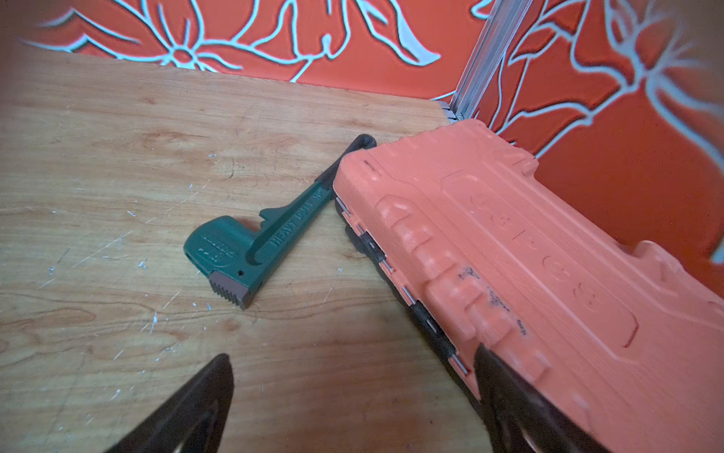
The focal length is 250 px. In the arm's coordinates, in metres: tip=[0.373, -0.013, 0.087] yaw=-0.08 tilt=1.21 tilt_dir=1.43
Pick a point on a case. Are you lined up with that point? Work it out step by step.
Case: pixel (528, 255)
Going straight down, the gripper lands at: (333, 402)
Offset right in the image ≈ 0.125 m
Offset up in the image ≈ 0.076 m
Image right, in the arm's axes = (cos(yaw), sin(yaw)) = (cos(-0.08), sin(-0.08)) = (0.997, -0.080)
Image up, in the arm's axes = (-sin(yaw), cos(yaw)) = (0.080, 0.997)
Move = offset right × image right + offset up × image up = 0.125 × (0.997, -0.080) + 0.076 × (0.080, 0.997) = (0.131, 0.066) m
New position = tip + move = (0.373, -0.013) + (0.131, 0.066) = (0.504, 0.053) m
Distance to move = √(0.131² + 0.066²) = 0.147 m
Lined up (within 0.02 m)? 0.147 ≥ 0.02, so no
